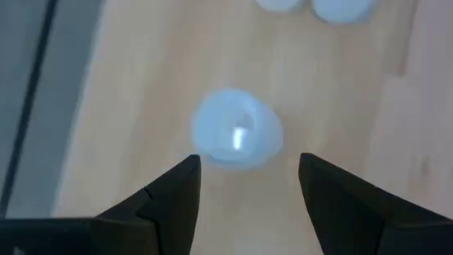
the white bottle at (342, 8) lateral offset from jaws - 5cm to the right.
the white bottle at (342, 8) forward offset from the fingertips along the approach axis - 6cm.
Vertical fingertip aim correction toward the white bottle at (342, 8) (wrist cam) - Up.
